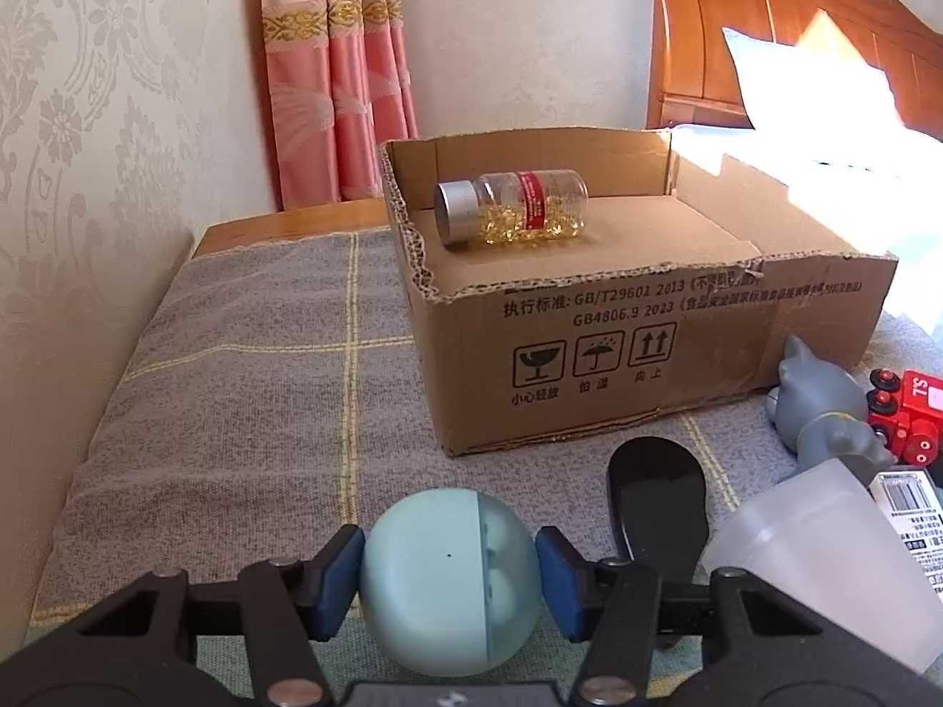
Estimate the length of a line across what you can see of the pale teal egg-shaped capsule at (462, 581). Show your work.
Real span: about 4.6 cm
Endpoints: (359, 588), (540, 577)
Apparent span = sqrt((540 - 359)^2 + (588 - 577)^2) = 181 px
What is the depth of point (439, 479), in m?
0.212
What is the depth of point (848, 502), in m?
0.138
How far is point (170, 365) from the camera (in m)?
0.270
